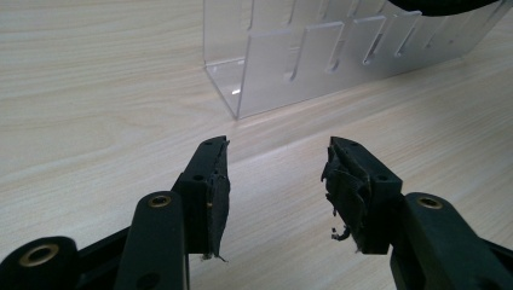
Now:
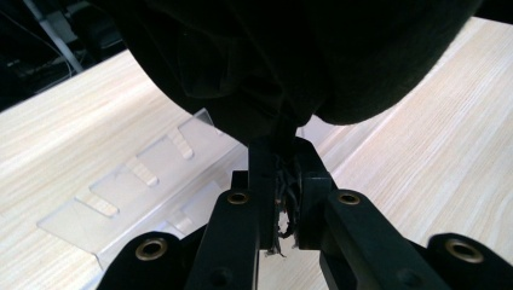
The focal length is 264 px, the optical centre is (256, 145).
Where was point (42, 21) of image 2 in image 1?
out of view
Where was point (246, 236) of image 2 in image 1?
on the gripper
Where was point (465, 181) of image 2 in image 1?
out of view
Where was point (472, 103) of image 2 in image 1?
out of view
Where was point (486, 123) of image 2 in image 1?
out of view
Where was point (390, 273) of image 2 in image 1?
on the gripper
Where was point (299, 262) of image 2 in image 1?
[402, 139]
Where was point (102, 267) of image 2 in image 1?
[208, 77]
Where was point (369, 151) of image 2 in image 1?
[468, 90]
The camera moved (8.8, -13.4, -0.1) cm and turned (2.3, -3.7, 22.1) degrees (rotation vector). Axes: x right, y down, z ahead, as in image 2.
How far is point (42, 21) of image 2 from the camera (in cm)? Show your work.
Match in image 1: out of view, so can't triangulate
Depth by eye ≈ 125.5 cm
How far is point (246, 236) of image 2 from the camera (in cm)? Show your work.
Match in image 1: it moves with the camera, so can't triangulate
Depth by eye ≈ 5.8 cm
